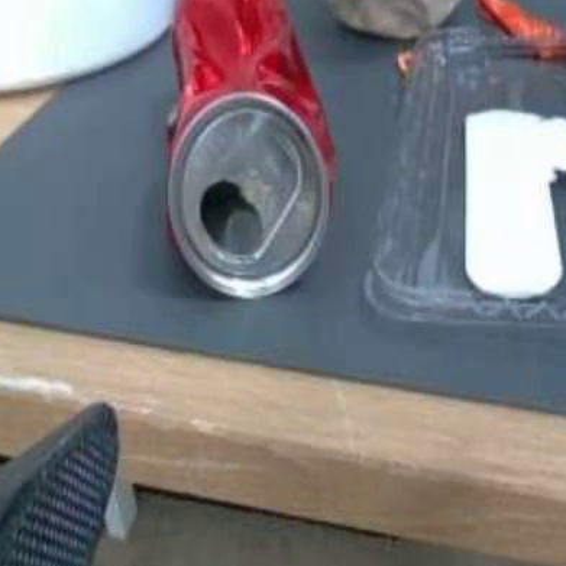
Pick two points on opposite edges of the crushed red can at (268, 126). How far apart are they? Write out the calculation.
Actual span ≈ 5.0 cm
Edges: (173, 124), (327, 128)
Span in pixels = √((327 - 173)² + (128 - 124)²) = 154 px
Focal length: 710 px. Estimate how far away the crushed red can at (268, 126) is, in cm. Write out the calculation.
Distance = focal length × actual span / span in pixels = 710 × 5.0 / 154 = 23.1 cm
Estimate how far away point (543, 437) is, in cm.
20.6
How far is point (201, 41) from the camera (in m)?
0.301
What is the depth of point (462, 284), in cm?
25.1
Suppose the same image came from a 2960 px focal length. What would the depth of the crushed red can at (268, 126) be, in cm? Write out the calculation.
Distance = focal length × actual span / span in pixels = 2960 × 5.0 / 154 = 96.1 cm
